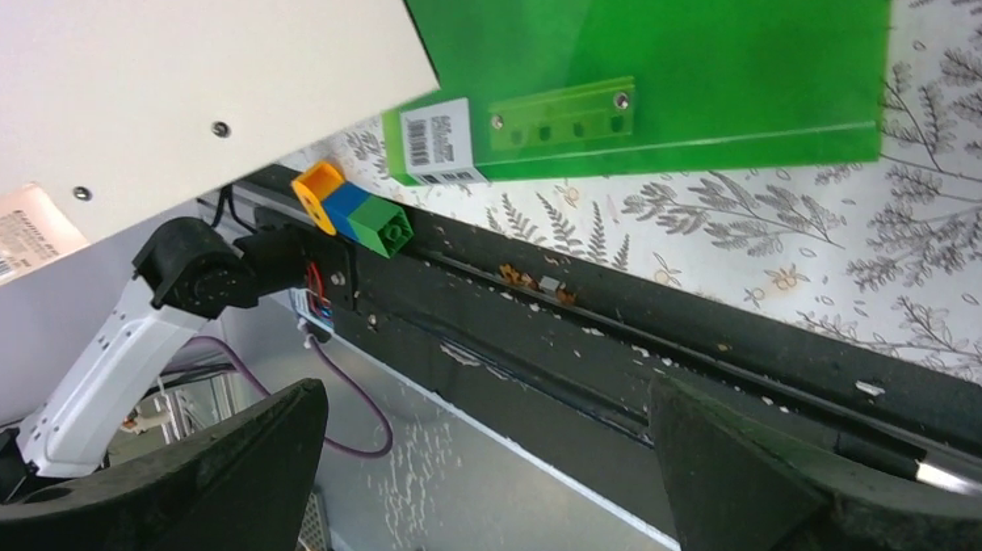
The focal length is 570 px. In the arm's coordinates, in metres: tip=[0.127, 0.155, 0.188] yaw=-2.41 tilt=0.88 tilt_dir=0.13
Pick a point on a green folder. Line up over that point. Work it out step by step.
Green folder: pixel (601, 84)
Where the gripper would land: (767, 242)
Offset right in the picture ≈ -0.094 m
Offset up in the picture ≈ 0.068 m
Picture right, in the arm's axes = (cos(yaw), sin(yaw)) = (cos(-2.41), sin(-2.41)) = (-0.744, -0.668)
Picture up, in the arm's axes = (-sin(yaw), cos(yaw)) = (0.668, -0.744)
Move = offset right × picture right + offset up × picture up = -0.094 × (-0.744, -0.668) + 0.068 × (0.668, -0.744) = (0.115, 0.012) m
New position = tip + move = (0.127, 0.155) + (0.115, 0.012) = (0.242, 0.167) m
Length of the move = √(0.115² + 0.012²) = 0.116 m
Lined up to begin with (within 0.02 m)? 0.116 ≥ 0.02, so no
